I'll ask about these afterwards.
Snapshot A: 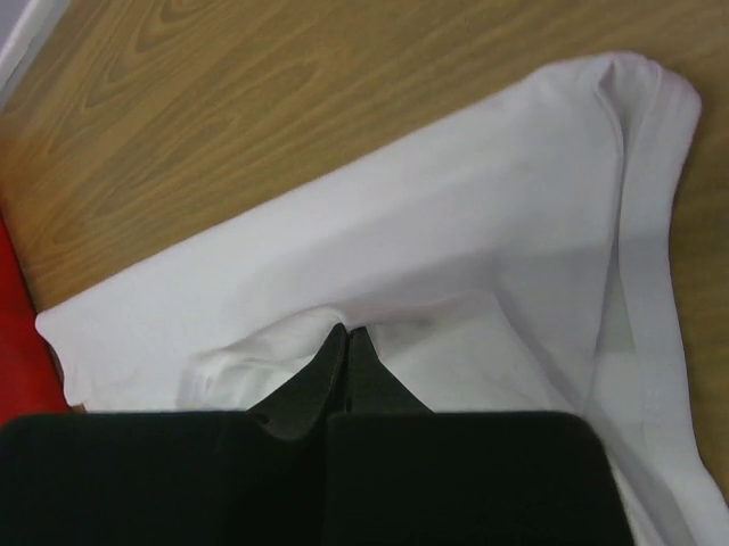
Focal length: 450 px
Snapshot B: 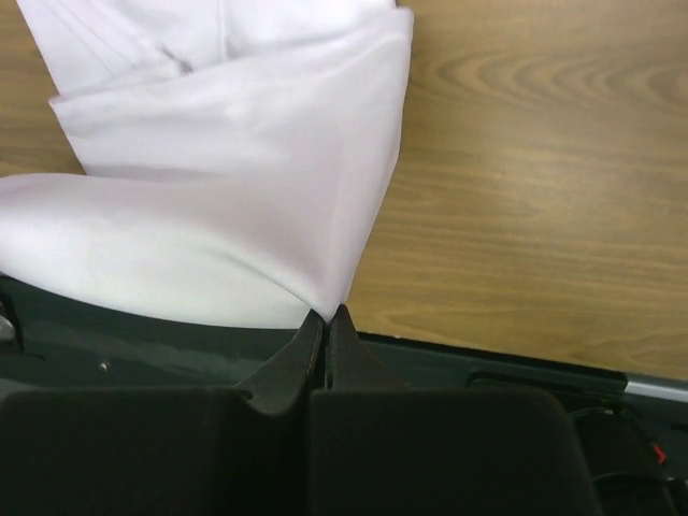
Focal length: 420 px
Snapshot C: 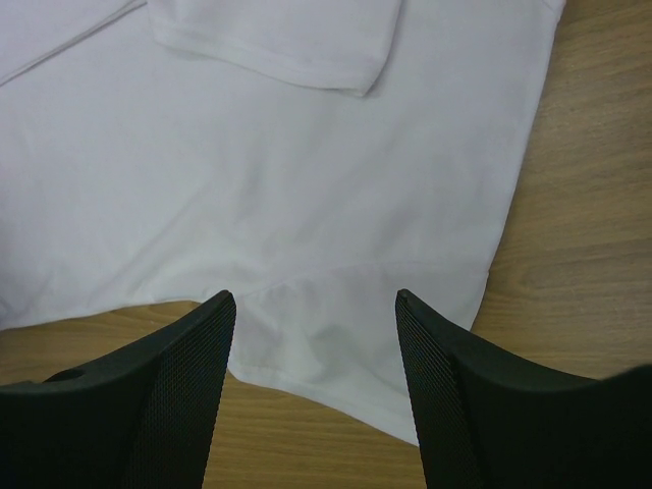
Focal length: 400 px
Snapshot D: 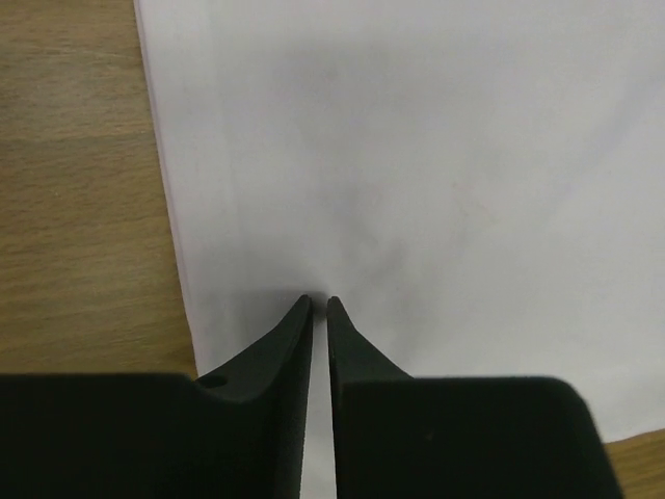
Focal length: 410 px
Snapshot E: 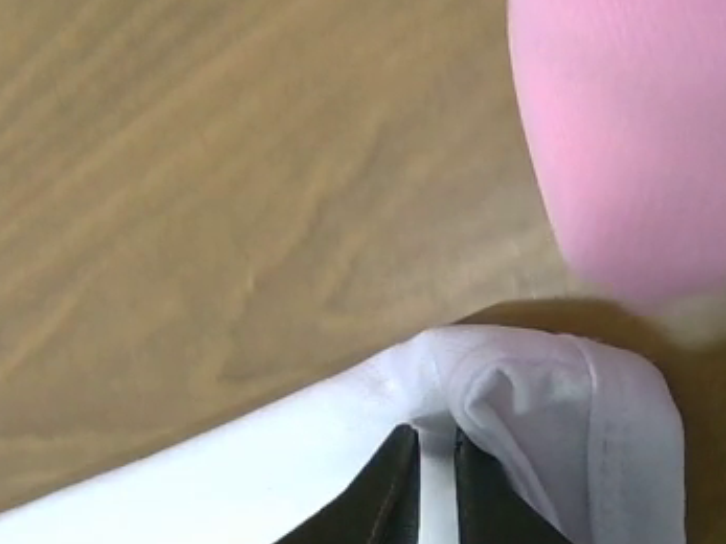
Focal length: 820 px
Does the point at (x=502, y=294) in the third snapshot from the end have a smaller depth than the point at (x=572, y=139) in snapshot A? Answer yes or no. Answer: no
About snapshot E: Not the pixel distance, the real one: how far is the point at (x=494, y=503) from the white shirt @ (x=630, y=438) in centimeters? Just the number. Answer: 3.3
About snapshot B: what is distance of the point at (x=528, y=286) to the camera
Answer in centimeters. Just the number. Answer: 28.2
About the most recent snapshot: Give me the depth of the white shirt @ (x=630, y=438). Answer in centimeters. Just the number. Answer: 12.4
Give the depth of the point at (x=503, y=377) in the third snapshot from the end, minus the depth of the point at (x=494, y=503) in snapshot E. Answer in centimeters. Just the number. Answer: -3.2
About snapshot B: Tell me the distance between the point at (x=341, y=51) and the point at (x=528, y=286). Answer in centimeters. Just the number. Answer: 18.9
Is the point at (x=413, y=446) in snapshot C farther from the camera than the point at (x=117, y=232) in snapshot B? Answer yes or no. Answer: yes
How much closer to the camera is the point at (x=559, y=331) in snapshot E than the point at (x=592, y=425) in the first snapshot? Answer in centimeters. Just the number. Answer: 3.2
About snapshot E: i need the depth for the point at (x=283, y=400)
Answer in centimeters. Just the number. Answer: 18.1
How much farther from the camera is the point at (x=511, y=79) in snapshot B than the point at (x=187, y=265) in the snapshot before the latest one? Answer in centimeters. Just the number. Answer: 8.8
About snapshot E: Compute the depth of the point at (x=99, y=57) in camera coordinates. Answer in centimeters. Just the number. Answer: 20.2
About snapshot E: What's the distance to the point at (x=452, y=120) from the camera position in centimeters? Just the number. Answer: 14.2
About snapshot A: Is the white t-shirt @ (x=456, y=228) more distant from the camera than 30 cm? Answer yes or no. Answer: no
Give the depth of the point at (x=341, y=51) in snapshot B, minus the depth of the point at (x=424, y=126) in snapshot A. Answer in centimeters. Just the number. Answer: 4.2
